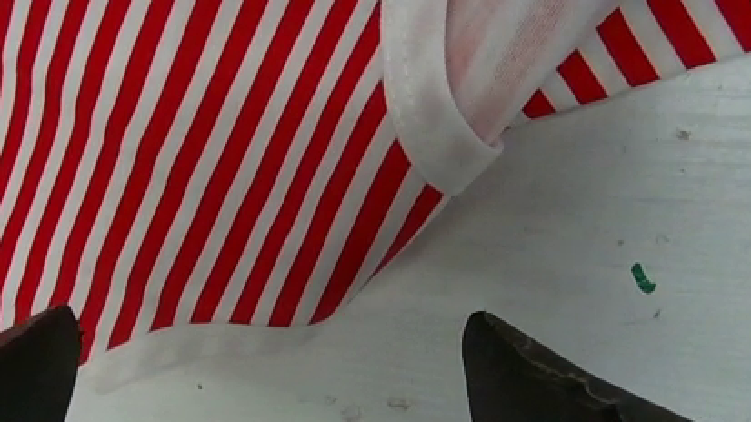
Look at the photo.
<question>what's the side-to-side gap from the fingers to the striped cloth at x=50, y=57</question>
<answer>0.057 m left</answer>
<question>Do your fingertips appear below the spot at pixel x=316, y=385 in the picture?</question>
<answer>no</answer>
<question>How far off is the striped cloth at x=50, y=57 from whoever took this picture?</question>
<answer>about 0.179 m</answer>
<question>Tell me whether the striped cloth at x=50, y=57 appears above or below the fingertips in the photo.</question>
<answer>above</answer>
